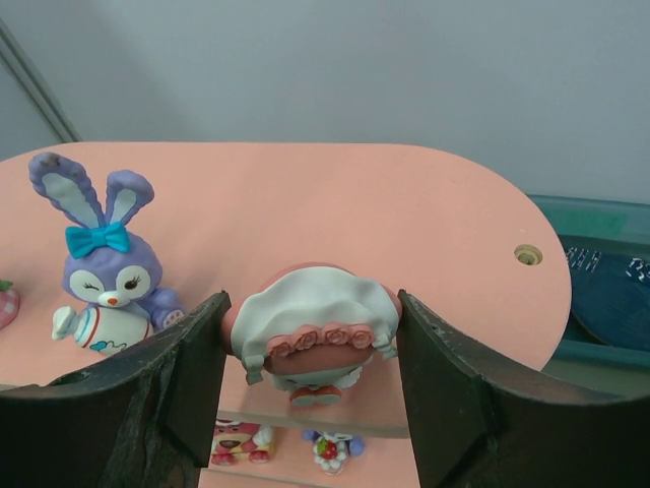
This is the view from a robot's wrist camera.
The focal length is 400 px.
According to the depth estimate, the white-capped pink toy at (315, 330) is 11.0 centimeters from the camera.
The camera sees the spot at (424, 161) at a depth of 25.6 centimeters.
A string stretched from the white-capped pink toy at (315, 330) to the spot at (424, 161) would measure 17.8 centimeters.
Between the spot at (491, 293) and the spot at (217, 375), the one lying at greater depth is the spot at (491, 293).
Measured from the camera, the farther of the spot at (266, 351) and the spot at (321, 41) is the spot at (321, 41).
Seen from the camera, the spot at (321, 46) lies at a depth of 56.1 centimeters.
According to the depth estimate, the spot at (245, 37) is 57.9 centimeters from the camera.
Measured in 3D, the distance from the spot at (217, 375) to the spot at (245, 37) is 57.9 centimeters.
